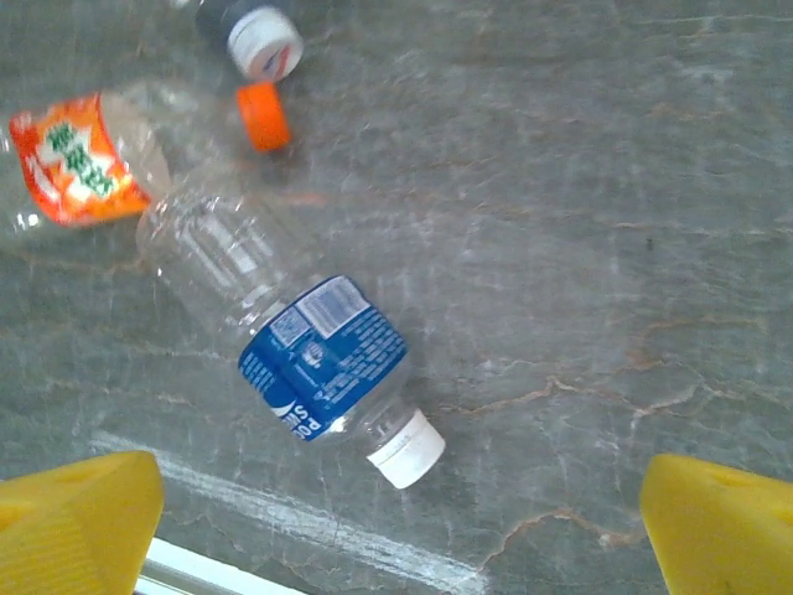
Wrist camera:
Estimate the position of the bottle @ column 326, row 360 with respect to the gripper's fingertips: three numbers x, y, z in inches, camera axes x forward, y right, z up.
(3.8, -1.2, 0.4)
